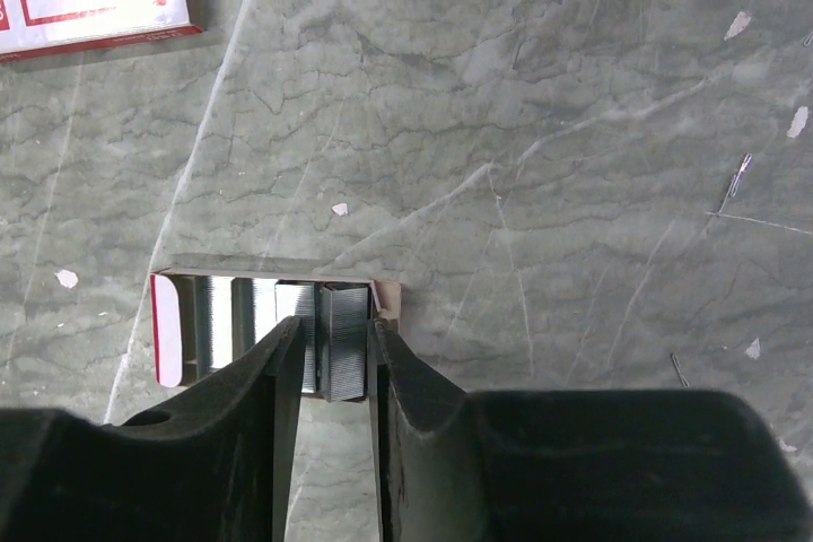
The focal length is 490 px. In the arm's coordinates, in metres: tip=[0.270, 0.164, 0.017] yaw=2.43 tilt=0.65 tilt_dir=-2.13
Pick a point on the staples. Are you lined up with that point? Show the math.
Staples: pixel (341, 308)
Going straight down, the gripper lands at: (337, 325)
Error right in the image ≈ 0.001 m
Error up in the image ≈ 0.005 m
Image right, in the arm's axes = (cos(yaw), sin(yaw)) = (cos(2.43), sin(2.43)) = (-0.757, 0.653)
Image up, in the arm's axes = (-sin(yaw), cos(yaw)) = (-0.653, -0.757)
Move = error right · image right + error up · image up = 0.001 · (-0.757, 0.653) + 0.005 · (-0.653, -0.757) = (-0.004, -0.003) m
New position = tip + move = (0.270, 0.164) + (-0.004, -0.003) = (0.266, 0.161) m
Distance to move = √((-0.004)² + (-0.003)²) = 0.005 m
Lined up (within 0.02 m)? 0.005 < 0.02, so yes
